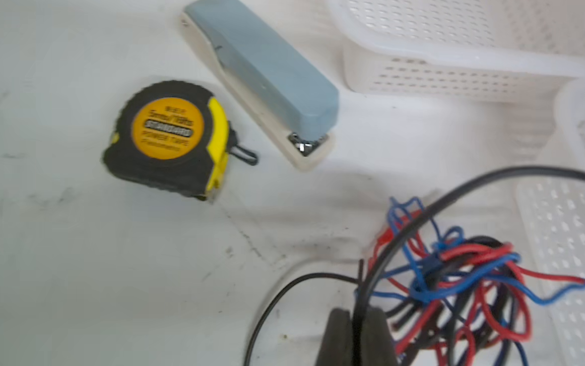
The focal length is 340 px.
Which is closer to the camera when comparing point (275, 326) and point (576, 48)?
point (275, 326)

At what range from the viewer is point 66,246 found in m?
0.24

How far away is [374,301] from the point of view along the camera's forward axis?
23.6cm

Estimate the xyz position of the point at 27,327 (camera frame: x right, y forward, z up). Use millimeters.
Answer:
(-142, 231, -71)

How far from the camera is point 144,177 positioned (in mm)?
232

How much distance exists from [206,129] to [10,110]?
0.14 m

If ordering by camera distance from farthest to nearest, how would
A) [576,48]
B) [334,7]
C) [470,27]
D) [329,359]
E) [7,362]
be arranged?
[470,27]
[576,48]
[7,362]
[334,7]
[329,359]

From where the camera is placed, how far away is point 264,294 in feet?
0.79

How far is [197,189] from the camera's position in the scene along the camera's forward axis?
23.0cm

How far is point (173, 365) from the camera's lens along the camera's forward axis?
227 mm

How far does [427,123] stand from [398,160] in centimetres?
5.0

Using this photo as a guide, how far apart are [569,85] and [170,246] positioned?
0.28 metres

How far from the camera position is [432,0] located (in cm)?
34.3

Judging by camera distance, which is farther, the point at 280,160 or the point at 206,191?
the point at 280,160

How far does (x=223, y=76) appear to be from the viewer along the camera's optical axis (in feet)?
0.91

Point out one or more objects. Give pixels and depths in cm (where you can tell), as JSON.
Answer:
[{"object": "stapler", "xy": [261, 70], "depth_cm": 22.6}, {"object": "tape measure", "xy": [167, 138], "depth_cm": 23.4}, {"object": "black cable", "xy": [550, 170]}]

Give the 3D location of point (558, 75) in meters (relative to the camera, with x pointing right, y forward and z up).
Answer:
(0.186, 0.199, 0.069)

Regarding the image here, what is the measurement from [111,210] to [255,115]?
11.1cm
